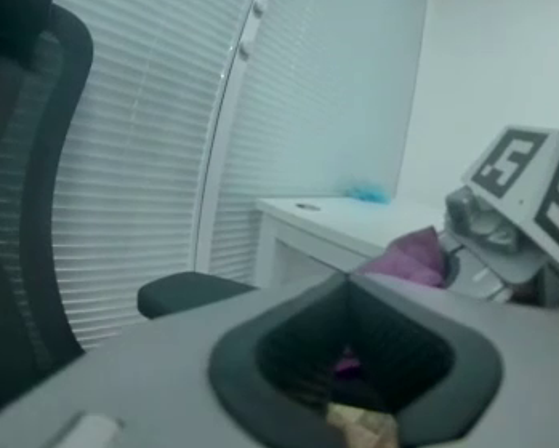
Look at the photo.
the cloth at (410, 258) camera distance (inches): 7
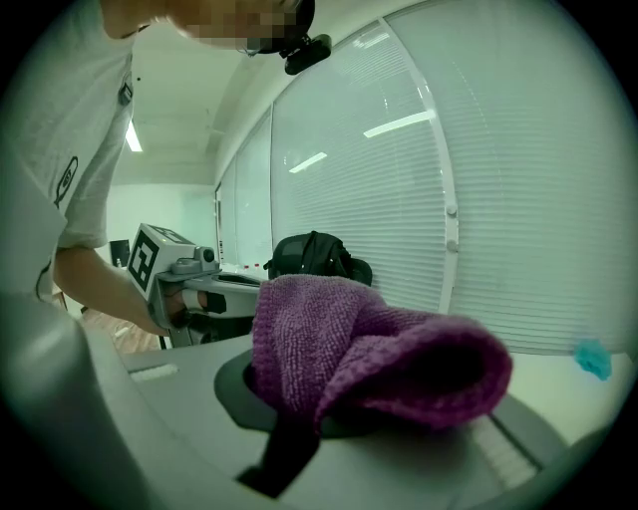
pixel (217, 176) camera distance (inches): 116
